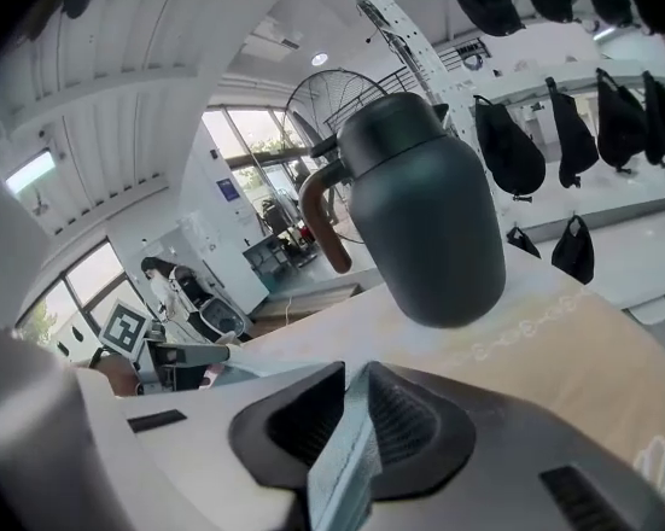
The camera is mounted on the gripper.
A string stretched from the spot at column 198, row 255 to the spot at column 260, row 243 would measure 1.15 meters.
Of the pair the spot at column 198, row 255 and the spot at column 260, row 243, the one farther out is the spot at column 260, row 243.
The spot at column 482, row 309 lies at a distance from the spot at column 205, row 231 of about 3.29 meters.
